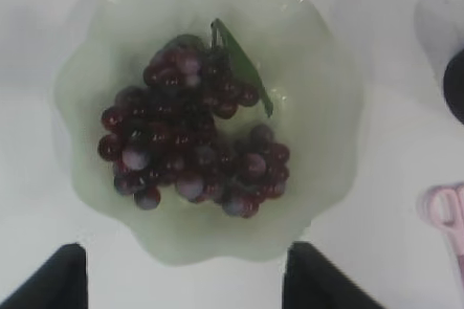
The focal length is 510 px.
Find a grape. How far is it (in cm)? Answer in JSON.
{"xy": [110, 147], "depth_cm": 33.3}
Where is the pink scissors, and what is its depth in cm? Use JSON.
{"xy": [462, 225], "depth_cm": 41.5}
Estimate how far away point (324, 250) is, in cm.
40.6
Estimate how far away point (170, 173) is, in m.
0.333
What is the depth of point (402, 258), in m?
0.410
